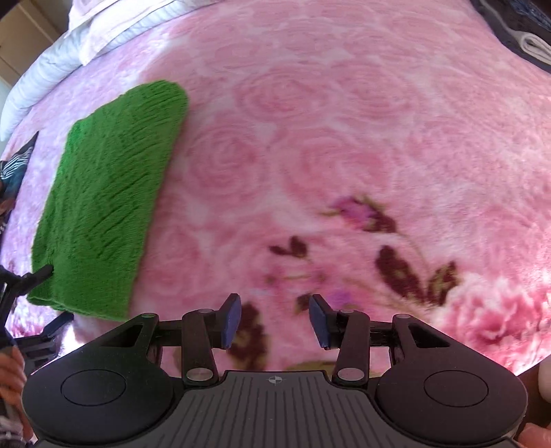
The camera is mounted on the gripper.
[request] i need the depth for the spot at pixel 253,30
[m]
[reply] It's 0.36 m away.
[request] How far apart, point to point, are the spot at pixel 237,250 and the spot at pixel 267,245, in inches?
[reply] Close to 1 in.
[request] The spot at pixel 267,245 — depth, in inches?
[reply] Approximately 8 in.
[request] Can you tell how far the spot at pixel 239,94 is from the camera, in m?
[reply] 0.29 m, roughly.
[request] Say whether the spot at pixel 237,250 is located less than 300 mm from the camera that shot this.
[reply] yes
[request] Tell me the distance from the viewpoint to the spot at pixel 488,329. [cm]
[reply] That's 17 cm.
